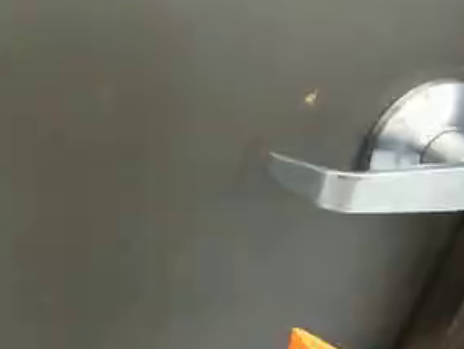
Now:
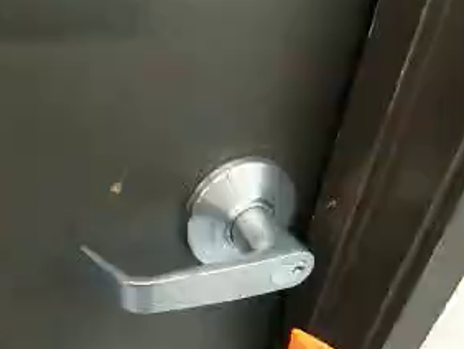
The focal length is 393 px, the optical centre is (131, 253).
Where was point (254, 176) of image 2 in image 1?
[451, 99]
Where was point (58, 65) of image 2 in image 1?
out of view
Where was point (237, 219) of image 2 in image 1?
[432, 142]
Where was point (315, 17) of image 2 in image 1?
out of view
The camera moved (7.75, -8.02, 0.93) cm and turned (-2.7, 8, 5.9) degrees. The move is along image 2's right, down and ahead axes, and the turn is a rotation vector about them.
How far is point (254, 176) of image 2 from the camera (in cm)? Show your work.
In image 1: (451, 99)
Lens distortion: small
With the camera's turn undone = (451, 99) rotated by (2.7, -8, -5.9) degrees = (357, 65)
Disparity in y = 65 - 176 = -111 px
Pixels from centre = 65 - 253 = -188 px
Depth = (focal length * move down - pixels from centre * move ahead) / disparity = (393 * (-8.02) - (-188) * 0.93) / (-111) = (-3151.86 - (-174.84)) / (-111) = -2977.02 / (-111) = 26.8 cm
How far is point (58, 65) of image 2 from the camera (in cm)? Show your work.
In image 1: out of view, so can't triangulate
Depth: about 20.3 cm
